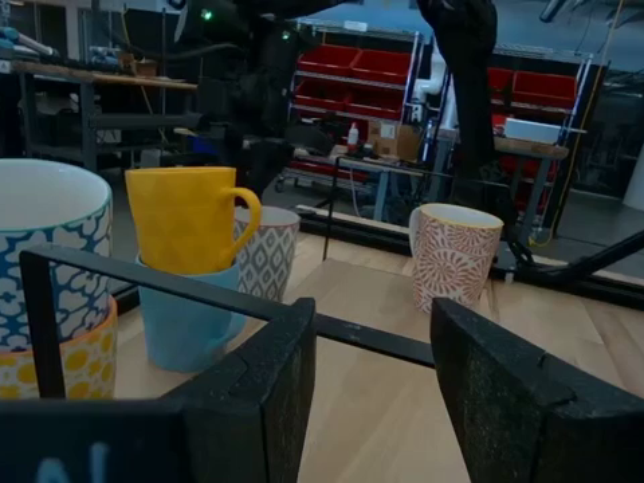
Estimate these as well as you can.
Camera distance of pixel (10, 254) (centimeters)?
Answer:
Around 19.6 centimeters
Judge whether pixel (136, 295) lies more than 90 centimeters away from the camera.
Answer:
No
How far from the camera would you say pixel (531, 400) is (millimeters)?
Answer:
Around 60 millimeters
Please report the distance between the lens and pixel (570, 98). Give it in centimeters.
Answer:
Around 335.4 centimeters
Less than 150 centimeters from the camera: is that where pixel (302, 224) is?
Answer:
Yes
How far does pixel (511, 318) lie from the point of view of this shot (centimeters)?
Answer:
Around 56.4 centimeters
